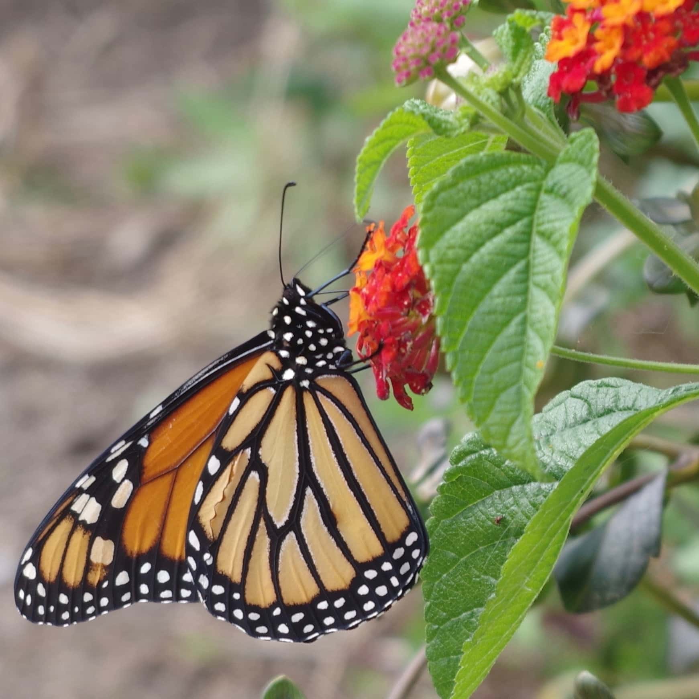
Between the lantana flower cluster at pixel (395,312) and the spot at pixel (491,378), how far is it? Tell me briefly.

Straight line: 3.0 centimeters.

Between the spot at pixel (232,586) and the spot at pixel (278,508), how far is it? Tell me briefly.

Straight line: 1.5 centimeters.

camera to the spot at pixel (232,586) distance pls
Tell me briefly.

Roughly 22.1 centimeters.

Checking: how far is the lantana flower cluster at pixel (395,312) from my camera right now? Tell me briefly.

Around 16.8 centimeters.

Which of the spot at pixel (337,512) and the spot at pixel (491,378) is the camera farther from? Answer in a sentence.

The spot at pixel (337,512) is farther.

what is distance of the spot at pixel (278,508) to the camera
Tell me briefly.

Estimated at 22.1 centimeters.

